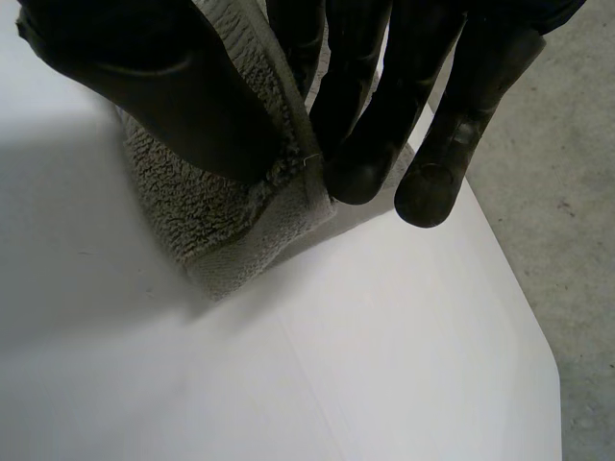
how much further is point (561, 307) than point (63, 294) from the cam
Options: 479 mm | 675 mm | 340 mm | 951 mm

479 mm

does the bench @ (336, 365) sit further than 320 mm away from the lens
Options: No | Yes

No

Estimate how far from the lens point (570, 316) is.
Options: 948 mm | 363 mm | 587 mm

587 mm

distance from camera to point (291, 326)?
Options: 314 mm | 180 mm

180 mm

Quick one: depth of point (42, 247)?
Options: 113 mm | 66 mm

113 mm

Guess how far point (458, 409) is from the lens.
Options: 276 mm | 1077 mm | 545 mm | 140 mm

276 mm

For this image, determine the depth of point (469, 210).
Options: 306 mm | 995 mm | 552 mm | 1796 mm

552 mm

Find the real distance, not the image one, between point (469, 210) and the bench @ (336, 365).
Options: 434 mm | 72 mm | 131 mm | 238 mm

434 mm

